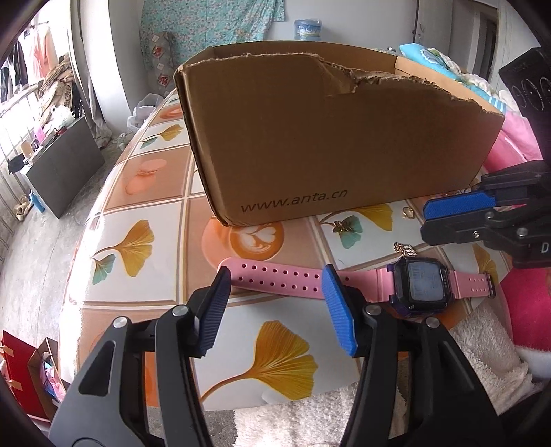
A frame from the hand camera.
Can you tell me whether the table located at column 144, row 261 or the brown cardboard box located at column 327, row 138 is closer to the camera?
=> the brown cardboard box
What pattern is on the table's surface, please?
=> It has a tile-like grid with fan-shaped leaves and orange round shapes.
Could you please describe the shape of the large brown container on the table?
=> It is a rectangular box with straight sides.
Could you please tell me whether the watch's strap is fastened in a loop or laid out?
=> Laid out, unfastened
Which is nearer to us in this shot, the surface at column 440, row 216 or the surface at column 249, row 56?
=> the surface at column 249, row 56
